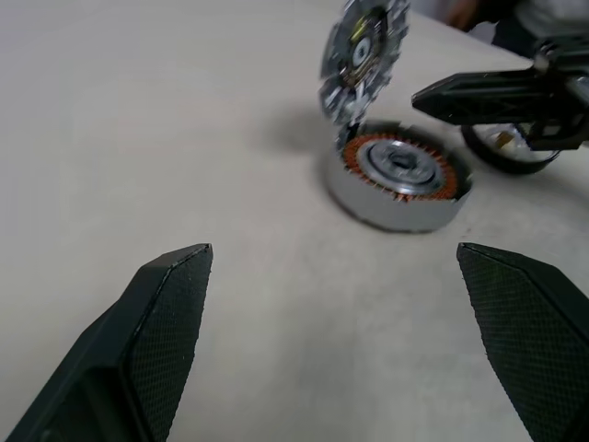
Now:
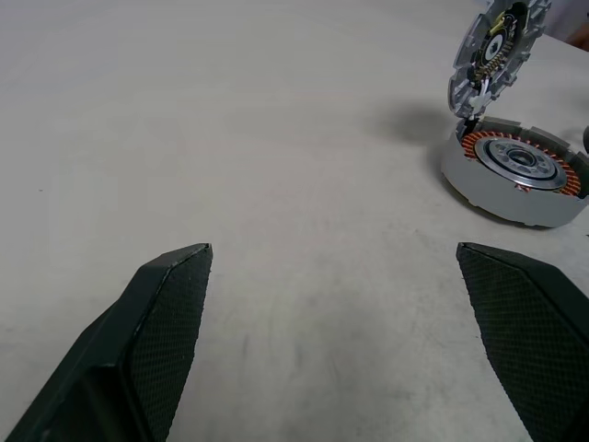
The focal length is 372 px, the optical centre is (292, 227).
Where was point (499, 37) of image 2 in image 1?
[364, 41]
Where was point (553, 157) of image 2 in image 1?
[432, 154]
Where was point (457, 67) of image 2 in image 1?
[323, 80]
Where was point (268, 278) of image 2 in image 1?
hidden
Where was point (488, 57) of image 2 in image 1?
[356, 62]
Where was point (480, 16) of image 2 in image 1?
[337, 26]
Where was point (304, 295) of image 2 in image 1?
hidden
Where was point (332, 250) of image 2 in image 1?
[210, 301]
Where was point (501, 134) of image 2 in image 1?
[383, 136]
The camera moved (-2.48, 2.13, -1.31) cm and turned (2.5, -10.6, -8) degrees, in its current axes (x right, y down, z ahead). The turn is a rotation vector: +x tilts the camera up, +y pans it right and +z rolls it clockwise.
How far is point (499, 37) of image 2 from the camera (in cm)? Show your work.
In image 1: (364, 41)
Lens distortion: small
Corrected for the turn = (364, 41) rotated by (-2.5, 10.6, 8) degrees = (462, 67)
Shift in x = 462 - 499 = -37 px
Pixels from centre = 462 - 292 = 170 px
Depth = (focal length * move right - pixels from centre * move ahead) / shift = (372 * (-2.48) - 170 * (-1.31)) / (-37) = (-922.56 - (-222.7)) / (-37) = -699.86 / (-37) = 18.9 cm
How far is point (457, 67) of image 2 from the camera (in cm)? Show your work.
In image 1: (323, 80)
Lens distortion: small
Corrected for the turn = (323, 80) rotated by (-2.5, 10.6, 8) degrees = (413, 104)
Shift in x = 413 - 457 = -44 px
Pixels from centre = 413 - 292 = 121 px
Depth = (focal length * move right - pixels from centre * move ahead) / shift = (372 * (-2.48) - 121 * (-1.31)) / (-44) = (-922.56 - (-158.51)) / (-44) = -764.05 / (-44) = 17.4 cm
